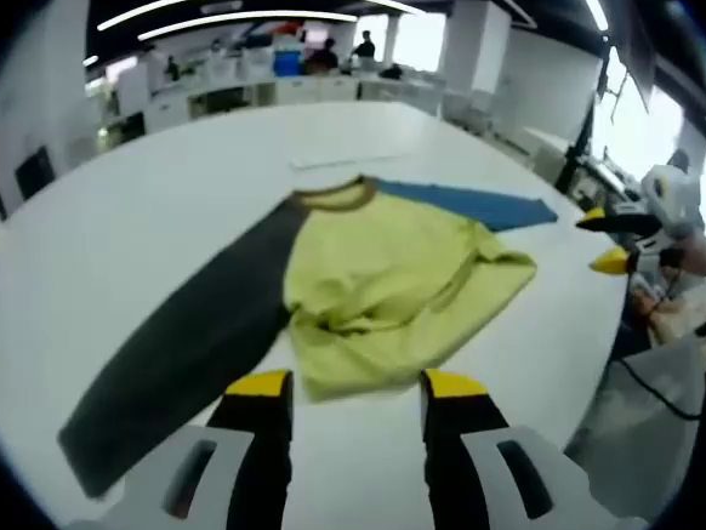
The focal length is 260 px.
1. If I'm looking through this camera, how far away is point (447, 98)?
106.7 inches
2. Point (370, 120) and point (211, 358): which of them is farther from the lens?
Point (370, 120)
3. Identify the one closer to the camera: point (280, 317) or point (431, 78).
Point (280, 317)
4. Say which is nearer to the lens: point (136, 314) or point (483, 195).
Point (136, 314)
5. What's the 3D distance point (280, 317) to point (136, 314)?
6.7 inches
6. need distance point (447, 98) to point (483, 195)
125.4 inches
